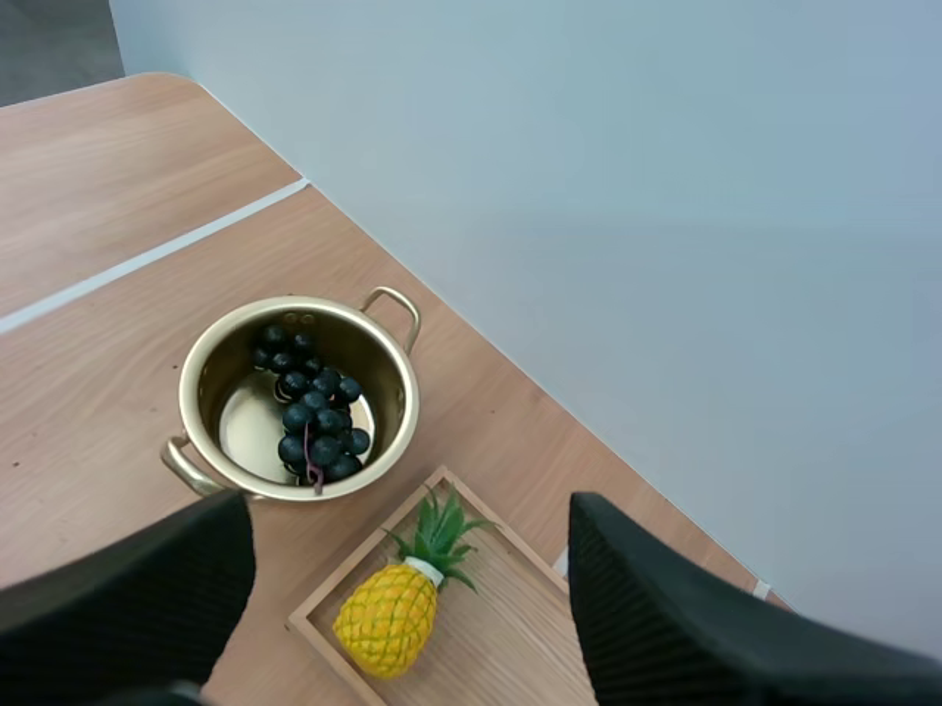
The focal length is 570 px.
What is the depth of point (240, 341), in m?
0.435
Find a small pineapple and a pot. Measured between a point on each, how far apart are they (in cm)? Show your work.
Small pineapple: pixel (384, 621), depth ≈ 34.8 cm
Pot: pixel (230, 411), depth ≈ 44.6 cm
Difference in the image plane ≈ 18.2 cm
Depth difference = 44.6 - 34.8 = 9.8 cm
Distance = sqrt(difference in the image plane^2 + depth difference^2) = sqrt(18.2^2 + 9.8^2) = 20.7 cm
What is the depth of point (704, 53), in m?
0.322
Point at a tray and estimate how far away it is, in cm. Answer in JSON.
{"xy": [502, 646], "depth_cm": 41.6}
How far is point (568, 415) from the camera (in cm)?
56.0
